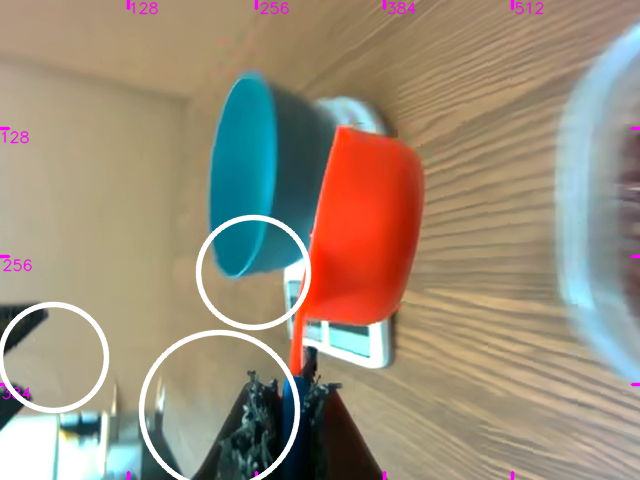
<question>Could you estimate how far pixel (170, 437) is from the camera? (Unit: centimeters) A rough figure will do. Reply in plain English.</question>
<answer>That's 99 cm.</answer>
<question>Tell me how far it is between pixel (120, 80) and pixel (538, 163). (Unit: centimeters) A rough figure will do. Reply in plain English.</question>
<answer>approx 97 cm</answer>
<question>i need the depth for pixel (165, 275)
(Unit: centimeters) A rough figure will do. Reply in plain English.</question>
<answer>112 cm, roughly.</answer>
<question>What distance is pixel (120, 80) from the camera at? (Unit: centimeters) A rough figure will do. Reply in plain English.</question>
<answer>Somewhere near 98 cm.</answer>
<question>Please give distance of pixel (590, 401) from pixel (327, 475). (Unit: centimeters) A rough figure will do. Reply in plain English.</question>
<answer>20 cm or so.</answer>
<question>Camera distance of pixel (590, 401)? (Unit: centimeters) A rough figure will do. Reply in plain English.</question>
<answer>The depth is 22 cm.</answer>
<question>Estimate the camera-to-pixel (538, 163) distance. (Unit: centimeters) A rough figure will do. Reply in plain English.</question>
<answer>The camera is 25 cm from pixel (538, 163).</answer>
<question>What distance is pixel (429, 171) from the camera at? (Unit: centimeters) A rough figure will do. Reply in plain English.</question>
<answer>It's about 32 cm away.</answer>
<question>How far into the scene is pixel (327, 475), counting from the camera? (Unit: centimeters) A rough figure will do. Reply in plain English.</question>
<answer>That's 6 cm.</answer>
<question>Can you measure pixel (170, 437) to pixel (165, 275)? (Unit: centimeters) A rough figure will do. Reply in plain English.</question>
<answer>Looks like 37 cm.</answer>
